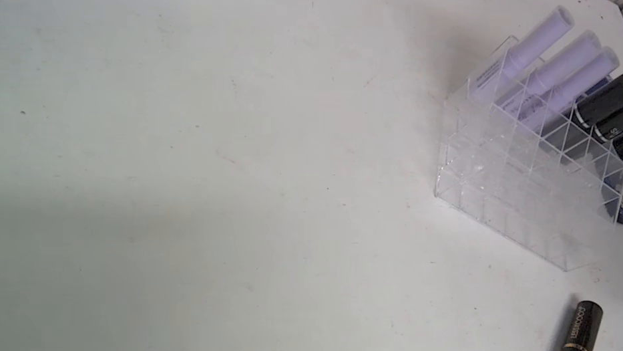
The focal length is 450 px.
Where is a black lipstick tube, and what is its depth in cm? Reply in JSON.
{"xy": [586, 316], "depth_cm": 35.1}
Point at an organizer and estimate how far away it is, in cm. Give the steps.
Location: (515, 196)
Endpoints: (477, 219), (574, 123)
Apparent span = √((574 - 477)² + (219 - 123)²) = 136 px
True span ≈ 10.5 cm
Depth = focal length · true span / apparent span = 450 · 10.5 / 136 = 34.7 cm
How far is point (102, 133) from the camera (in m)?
0.222
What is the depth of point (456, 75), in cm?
40.0
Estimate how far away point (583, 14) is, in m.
0.610
